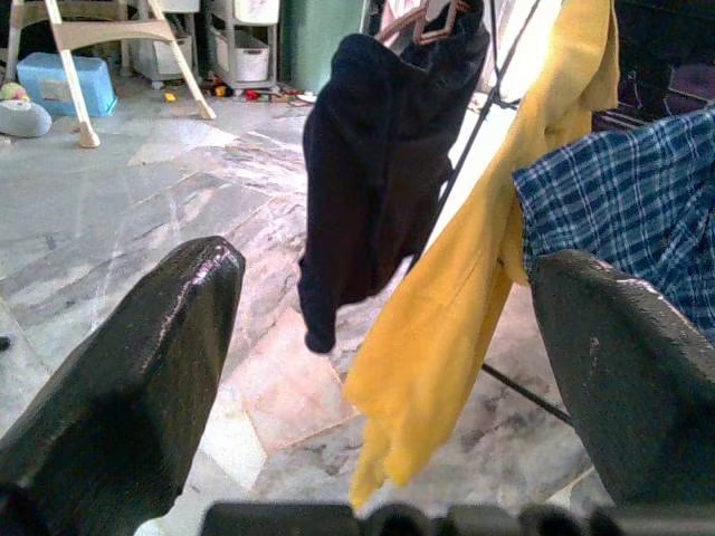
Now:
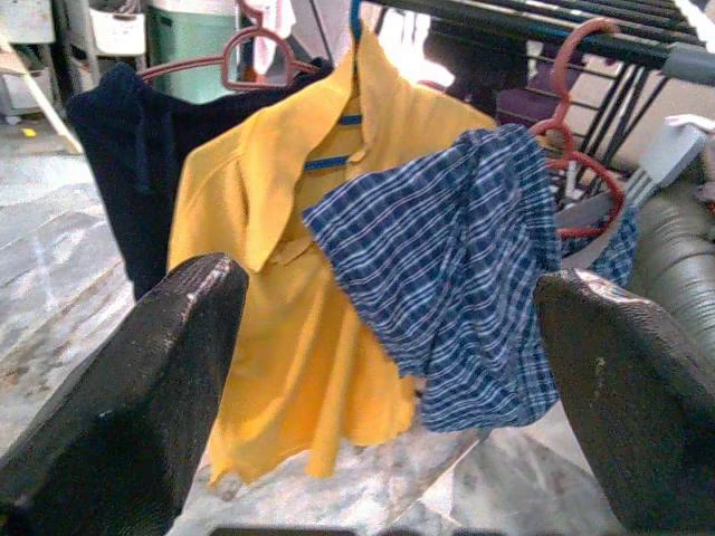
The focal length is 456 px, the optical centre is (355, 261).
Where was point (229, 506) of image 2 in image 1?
[330, 478]
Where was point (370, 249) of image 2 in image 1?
[582, 225]
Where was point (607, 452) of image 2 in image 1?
on the gripper
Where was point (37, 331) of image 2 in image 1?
hidden
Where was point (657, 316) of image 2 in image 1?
on the gripper
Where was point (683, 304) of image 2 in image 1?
out of view
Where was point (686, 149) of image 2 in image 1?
out of view
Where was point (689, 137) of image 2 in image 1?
out of view
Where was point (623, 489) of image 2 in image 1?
on the gripper
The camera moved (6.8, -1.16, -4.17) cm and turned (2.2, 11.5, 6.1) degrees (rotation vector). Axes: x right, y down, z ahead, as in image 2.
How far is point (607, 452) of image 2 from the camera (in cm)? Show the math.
In image 1: it moves with the camera, so can't triangulate
Depth ≈ 7.7 cm
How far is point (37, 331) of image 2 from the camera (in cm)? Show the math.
In image 1: hidden, so can't triangulate
Depth ≈ 106.6 cm
